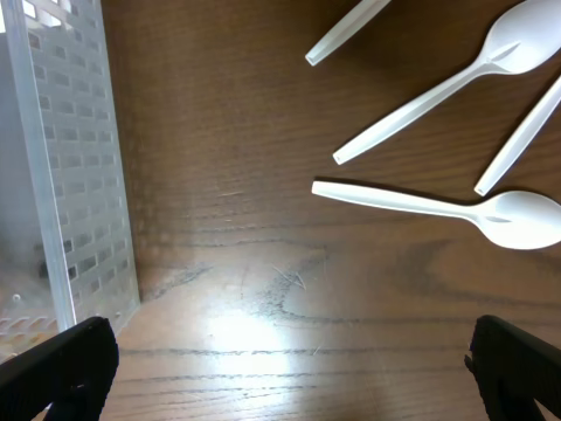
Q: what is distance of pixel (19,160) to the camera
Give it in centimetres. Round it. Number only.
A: 26
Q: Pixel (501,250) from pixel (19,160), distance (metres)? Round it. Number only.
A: 0.33
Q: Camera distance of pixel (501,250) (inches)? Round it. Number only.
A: 10
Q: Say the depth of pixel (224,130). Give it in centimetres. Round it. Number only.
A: 24
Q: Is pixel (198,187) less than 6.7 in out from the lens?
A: No.
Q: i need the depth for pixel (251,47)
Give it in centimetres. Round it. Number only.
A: 23
